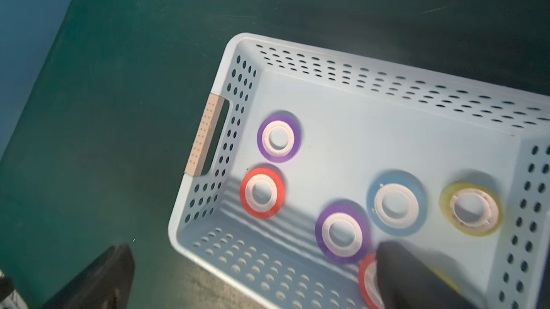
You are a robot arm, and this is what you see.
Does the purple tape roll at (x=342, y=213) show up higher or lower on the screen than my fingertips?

higher

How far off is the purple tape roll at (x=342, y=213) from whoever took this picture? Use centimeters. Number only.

27.8

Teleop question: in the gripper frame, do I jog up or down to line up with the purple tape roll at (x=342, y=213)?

down

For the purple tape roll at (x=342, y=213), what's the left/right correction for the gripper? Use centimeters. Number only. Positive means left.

-10.0

